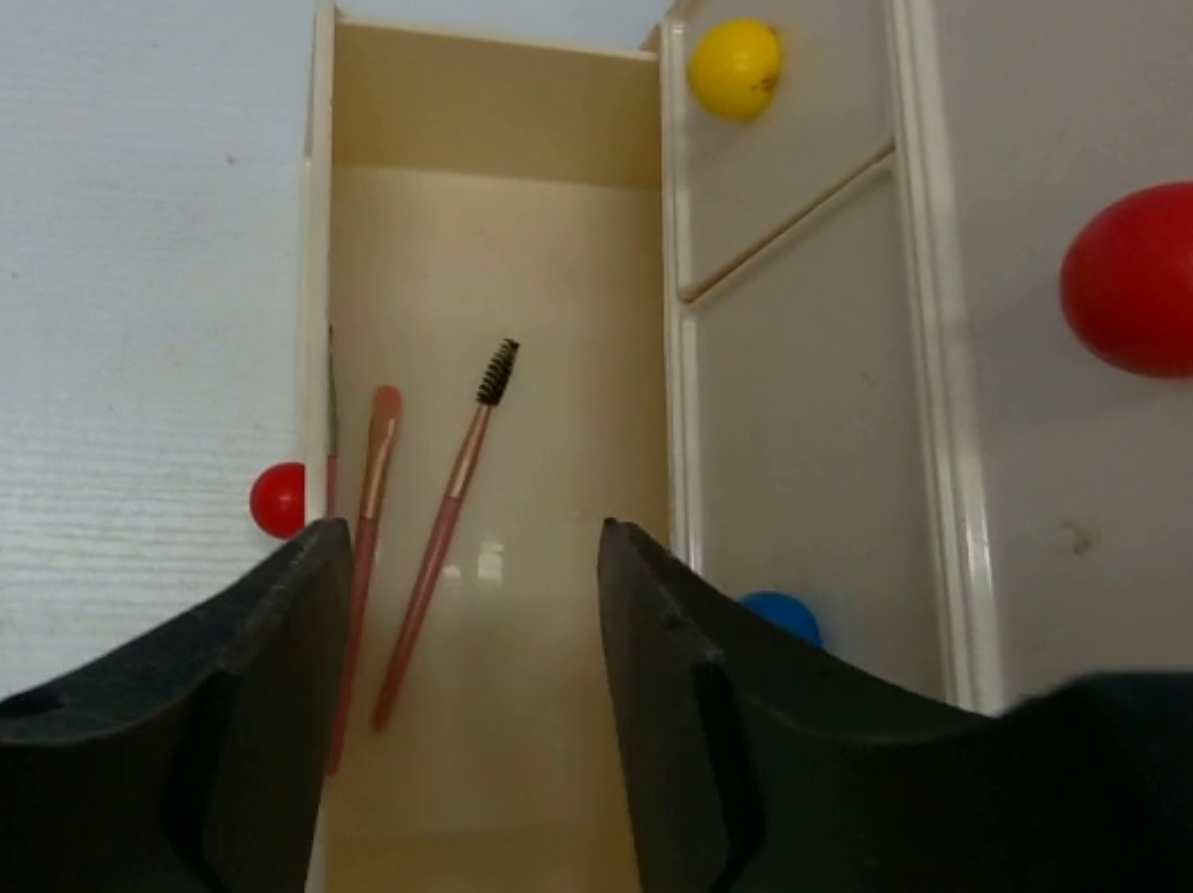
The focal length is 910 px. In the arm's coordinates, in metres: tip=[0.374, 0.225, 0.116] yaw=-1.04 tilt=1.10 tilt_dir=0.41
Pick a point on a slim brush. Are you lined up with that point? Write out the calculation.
Slim brush: at (495, 378)
Going straight down, the gripper lands at: (381, 576)
Error right in the image ~ 0.033 m
Error up in the image ~ 0.058 m
Image right, in the arm's axes = (cos(yaw), sin(yaw)) = (cos(-1.04), sin(-1.04)) = (0.506, -0.862)
Image up, in the arm's axes = (-sin(yaw), cos(yaw)) = (0.862, 0.506)
Move = error right * image right + error up * image up = 0.033 * (0.506, -0.862) + 0.058 * (0.862, 0.506) = (0.067, 0.001) m
New position = tip + move = (0.374, 0.225) + (0.067, 0.001) = (0.441, 0.226) m
Distance to move = sqrt(0.067**2 + 0.001**2) = 0.067 m
Lined up (within 0.02 m)? 0.067 >= 0.02, so no
